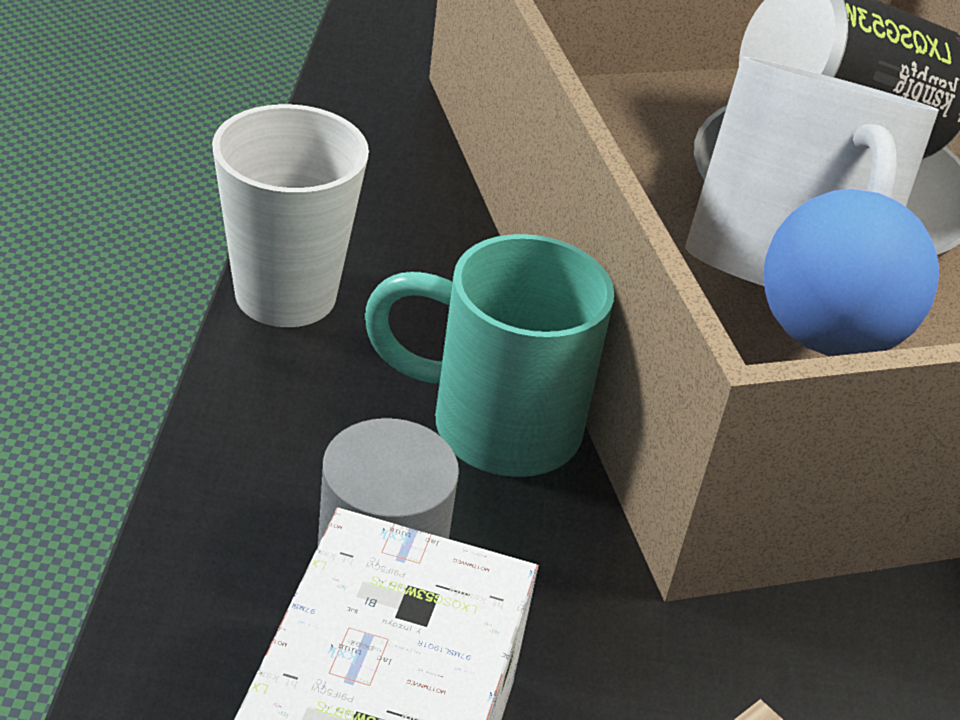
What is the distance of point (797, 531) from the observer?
0.59m

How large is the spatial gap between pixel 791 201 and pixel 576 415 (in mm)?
132

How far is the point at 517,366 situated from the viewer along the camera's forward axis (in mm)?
599

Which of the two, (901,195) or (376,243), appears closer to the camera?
(901,195)

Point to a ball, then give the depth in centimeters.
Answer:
(851, 273), 54.9 centimeters

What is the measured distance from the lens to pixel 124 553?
0.58m

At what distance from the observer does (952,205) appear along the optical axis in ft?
2.61

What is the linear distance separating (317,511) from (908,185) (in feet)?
0.97

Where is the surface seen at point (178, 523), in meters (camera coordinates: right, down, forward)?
(-0.123, 0.067, 0.600)

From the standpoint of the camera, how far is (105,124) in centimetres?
226.4

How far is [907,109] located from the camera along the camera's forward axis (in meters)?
0.63

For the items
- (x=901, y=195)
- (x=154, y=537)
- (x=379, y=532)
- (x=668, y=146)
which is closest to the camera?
(x=379, y=532)

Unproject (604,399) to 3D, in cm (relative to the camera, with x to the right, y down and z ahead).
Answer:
(5.4, 1.7, 64.3)

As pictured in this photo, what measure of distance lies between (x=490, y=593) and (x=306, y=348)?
22.1cm

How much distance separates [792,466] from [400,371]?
18.4cm

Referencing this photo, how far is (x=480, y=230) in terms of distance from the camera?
0.77 meters

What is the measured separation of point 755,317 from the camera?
738 mm

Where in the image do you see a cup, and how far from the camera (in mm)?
(288, 224), 647 mm

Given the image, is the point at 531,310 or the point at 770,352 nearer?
the point at 531,310
